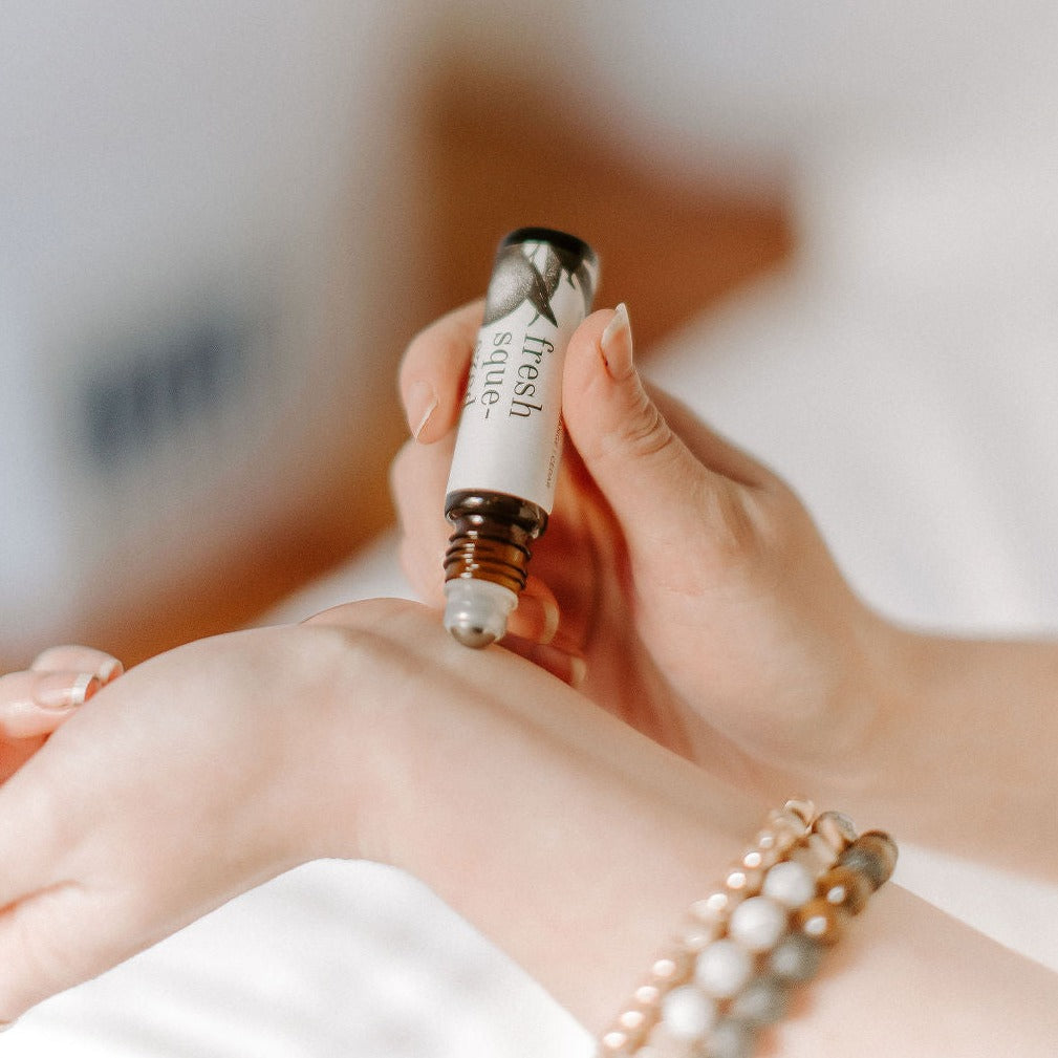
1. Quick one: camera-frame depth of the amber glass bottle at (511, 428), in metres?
It's roughly 0.279 m from the lens.
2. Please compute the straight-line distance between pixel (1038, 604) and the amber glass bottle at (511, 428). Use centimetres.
17.3 cm
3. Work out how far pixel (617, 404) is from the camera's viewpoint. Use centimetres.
About 28.2 cm.
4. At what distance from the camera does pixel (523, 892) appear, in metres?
About 0.254 m.
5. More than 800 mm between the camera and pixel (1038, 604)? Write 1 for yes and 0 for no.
0
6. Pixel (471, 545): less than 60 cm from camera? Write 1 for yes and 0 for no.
1
